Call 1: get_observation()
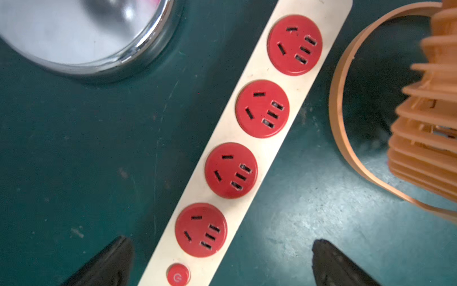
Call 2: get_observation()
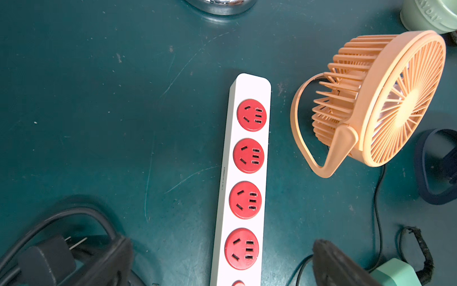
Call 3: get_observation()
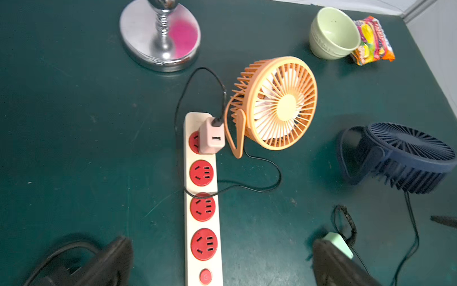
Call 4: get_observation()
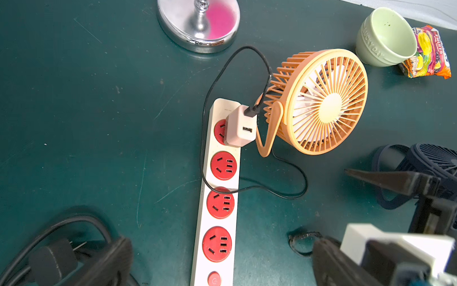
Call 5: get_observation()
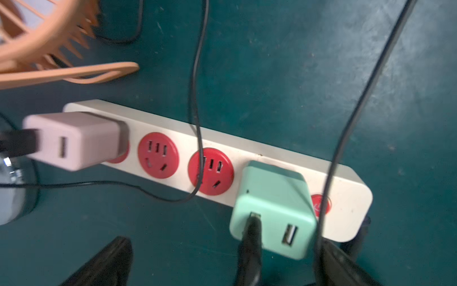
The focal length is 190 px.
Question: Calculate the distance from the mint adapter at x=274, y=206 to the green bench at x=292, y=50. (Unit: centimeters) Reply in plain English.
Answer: The real-world distance between the mint adapter at x=274, y=206 and the green bench at x=292, y=50 is approximately 10.4 cm.

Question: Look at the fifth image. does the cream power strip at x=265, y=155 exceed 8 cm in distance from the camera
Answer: yep

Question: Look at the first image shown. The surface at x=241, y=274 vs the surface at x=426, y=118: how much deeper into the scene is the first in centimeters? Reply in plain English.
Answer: The distance from the camera to the surface at x=241, y=274 exceeds that to the surface at x=426, y=118 by 8.1 cm.

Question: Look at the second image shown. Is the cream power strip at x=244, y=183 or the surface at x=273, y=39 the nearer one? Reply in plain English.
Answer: Looking at the cream power strip at x=244, y=183 and the surface at x=273, y=39, the camera sits closer to the cream power strip at x=244, y=183.

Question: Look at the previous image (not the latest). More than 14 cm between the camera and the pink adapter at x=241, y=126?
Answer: yep

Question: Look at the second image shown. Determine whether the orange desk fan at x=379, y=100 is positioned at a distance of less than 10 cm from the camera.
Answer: nope

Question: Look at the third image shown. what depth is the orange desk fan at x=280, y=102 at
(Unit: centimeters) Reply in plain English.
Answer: The camera sees the orange desk fan at x=280, y=102 at a depth of 27.4 cm.

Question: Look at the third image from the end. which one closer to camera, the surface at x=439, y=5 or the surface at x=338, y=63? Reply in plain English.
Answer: From the camera's viewpoint, the closer of the surface at x=439, y=5 and the surface at x=338, y=63 is the surface at x=338, y=63.

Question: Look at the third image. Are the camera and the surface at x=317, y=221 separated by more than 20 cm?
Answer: yep

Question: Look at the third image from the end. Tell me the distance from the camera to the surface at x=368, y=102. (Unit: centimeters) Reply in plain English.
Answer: The estimated depth of the surface at x=368, y=102 from the camera is 47.6 cm.

